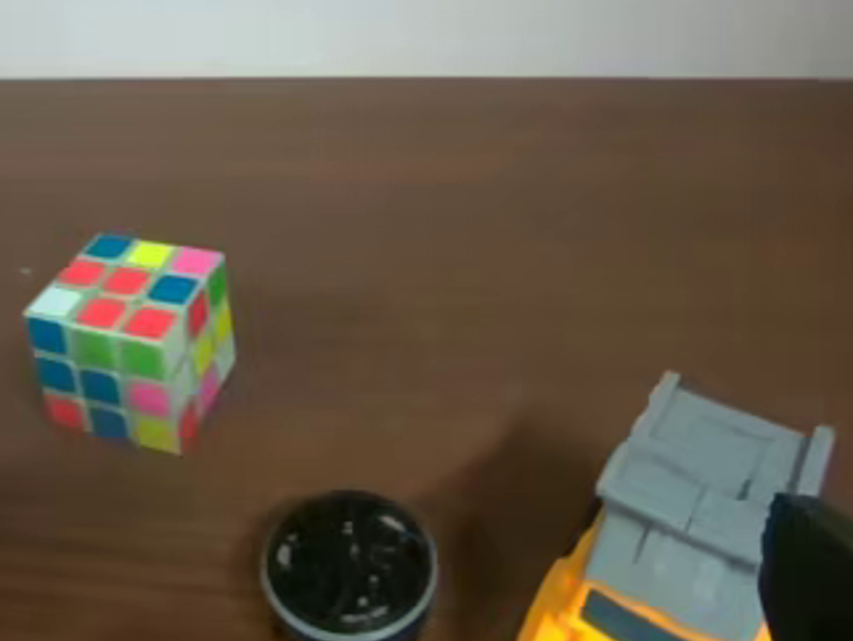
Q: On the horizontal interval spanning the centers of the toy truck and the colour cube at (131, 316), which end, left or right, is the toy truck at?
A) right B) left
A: A
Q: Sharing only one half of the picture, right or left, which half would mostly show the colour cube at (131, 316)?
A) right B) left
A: B
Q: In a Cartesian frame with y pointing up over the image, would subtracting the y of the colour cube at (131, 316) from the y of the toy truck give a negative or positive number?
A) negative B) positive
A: A
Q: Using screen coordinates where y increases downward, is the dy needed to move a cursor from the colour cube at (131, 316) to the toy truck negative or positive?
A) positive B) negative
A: A
